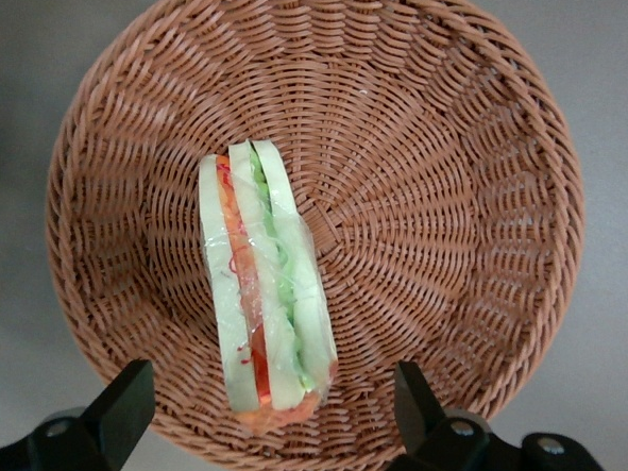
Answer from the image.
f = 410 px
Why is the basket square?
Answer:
It isn't square; it's round.
distance camera pixel (x=549, y=22)
[millimeters] A rough figure will do. Answer in JSON.
Answer:
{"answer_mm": 258}
What is the distance between the camera and the sandwich at (x=267, y=310) in millimeters? A rough figure will do. Answer in JSON.
Answer:
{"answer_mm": 181}
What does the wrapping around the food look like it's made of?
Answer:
Clear plastic
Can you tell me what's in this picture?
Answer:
A wrapped sandwich lies in a round woven basket on a grey surface, with two black gripper fingers at the bottom edge.
Is pixel (x=189, y=267) nearer than 500 mm to the camera or not? Answer in JSON.
Answer:
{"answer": true}
